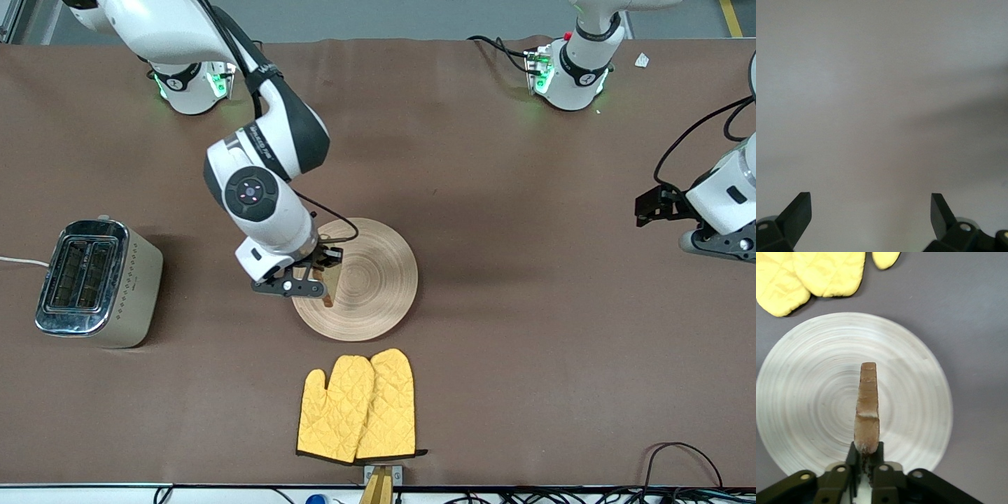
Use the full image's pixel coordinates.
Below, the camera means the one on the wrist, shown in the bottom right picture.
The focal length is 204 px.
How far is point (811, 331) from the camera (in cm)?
29.1
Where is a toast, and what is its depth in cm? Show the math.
Location: (868, 410)
Opposite edges: (856, 408), (878, 408)
Size in pixels = 878 − 856 = 22 px
True size ≈ 1.5 cm
Distance = focal length × true size ÷ size in pixels = 204 × 1.5 ÷ 22 = 13.9 cm
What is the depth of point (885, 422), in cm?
33.2
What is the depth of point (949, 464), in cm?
35.5
